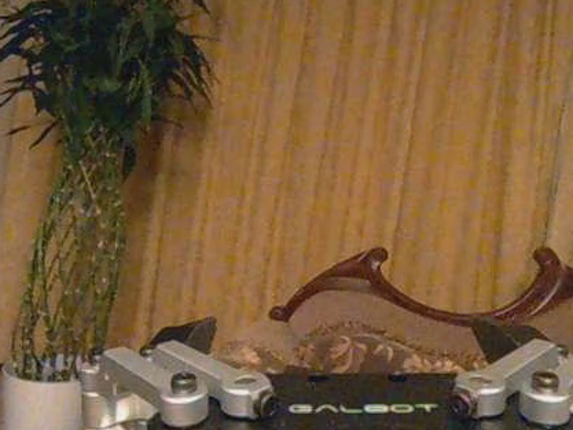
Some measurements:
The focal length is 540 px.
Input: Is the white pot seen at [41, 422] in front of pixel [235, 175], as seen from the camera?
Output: yep
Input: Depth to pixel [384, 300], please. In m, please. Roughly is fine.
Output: 1.8
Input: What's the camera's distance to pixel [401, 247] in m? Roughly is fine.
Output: 2.4
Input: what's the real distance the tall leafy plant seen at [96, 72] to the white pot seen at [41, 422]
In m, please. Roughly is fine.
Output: 1.1
